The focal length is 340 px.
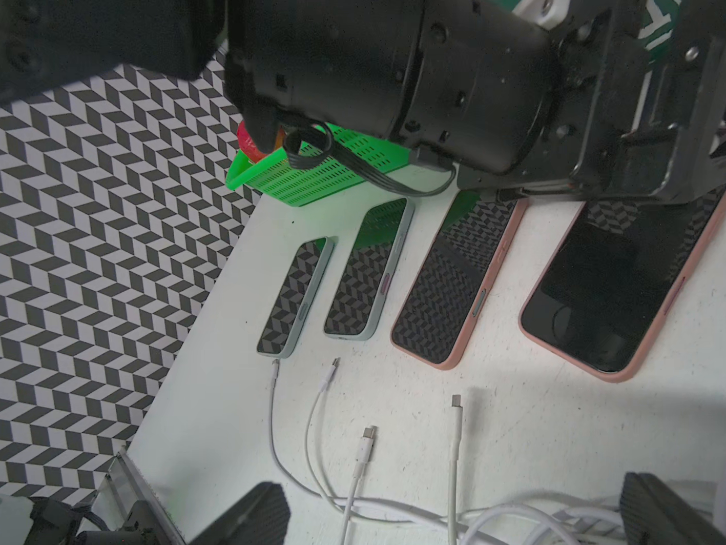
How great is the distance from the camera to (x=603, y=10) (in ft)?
0.368

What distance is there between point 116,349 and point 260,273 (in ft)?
1.000

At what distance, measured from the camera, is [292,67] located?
0.114 meters

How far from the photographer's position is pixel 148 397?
0.673m

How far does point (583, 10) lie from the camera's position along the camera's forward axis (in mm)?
120

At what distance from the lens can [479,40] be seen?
0.388ft

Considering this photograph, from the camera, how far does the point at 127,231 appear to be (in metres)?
0.664

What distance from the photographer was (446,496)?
191 millimetres

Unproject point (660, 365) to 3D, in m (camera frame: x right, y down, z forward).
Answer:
(0.141, 0.041, 0.140)

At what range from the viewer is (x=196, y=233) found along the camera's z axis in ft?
2.375

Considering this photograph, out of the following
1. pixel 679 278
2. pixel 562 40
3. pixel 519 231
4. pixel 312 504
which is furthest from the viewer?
pixel 312 504

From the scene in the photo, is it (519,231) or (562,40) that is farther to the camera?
(519,231)

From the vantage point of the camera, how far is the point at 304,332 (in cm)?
37.6

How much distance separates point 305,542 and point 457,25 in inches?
11.94

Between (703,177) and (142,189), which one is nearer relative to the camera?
(703,177)

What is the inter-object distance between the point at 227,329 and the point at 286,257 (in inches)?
5.14

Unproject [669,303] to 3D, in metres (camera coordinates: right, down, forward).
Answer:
(0.150, 0.014, 0.146)

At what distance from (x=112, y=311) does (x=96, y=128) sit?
0.279 metres

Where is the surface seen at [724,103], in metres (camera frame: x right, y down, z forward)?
(0.122, -0.054, 0.101)

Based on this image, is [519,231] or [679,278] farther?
[519,231]

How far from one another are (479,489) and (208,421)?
0.361 metres

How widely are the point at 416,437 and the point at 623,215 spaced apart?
0.181 m

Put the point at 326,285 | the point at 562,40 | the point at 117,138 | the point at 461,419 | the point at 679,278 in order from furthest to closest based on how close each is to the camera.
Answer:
the point at 117,138, the point at 326,285, the point at 461,419, the point at 679,278, the point at 562,40
